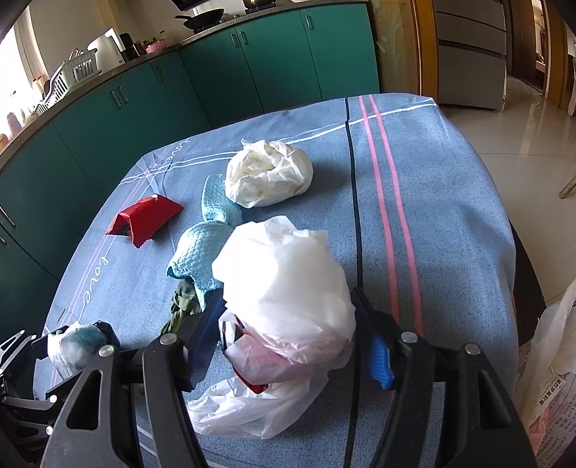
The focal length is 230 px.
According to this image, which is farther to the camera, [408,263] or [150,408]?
[408,263]

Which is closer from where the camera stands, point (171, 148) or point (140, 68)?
point (171, 148)

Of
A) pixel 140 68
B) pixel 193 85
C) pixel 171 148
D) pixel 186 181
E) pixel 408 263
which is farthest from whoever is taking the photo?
pixel 193 85

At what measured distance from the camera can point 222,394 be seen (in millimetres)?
89

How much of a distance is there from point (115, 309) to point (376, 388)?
22.4 cm

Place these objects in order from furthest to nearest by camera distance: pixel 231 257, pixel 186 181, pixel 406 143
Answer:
pixel 186 181, pixel 406 143, pixel 231 257

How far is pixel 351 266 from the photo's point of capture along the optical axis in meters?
0.143

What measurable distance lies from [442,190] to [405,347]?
0.470 ft

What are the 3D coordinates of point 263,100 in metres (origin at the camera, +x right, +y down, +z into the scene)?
(-0.171, -0.933, 1.435)

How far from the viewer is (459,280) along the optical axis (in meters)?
0.112

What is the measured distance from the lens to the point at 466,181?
14.7cm

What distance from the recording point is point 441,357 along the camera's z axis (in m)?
0.063

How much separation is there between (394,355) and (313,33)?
160.6 centimetres

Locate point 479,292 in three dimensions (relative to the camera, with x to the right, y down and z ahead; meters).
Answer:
(0.114, 0.035, 0.101)

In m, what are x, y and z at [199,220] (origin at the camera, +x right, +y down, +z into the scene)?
(-0.085, -0.013, 0.212)

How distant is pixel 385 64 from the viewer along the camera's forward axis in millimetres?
1070

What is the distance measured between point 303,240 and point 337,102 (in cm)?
27.8

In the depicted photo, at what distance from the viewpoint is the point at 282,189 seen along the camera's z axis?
0.175 meters

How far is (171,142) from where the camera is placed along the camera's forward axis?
3.680ft

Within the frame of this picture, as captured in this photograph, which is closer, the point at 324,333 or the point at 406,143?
the point at 324,333

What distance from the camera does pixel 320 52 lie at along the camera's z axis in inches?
44.74

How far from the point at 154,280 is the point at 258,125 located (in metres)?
0.254

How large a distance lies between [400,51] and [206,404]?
4.479ft
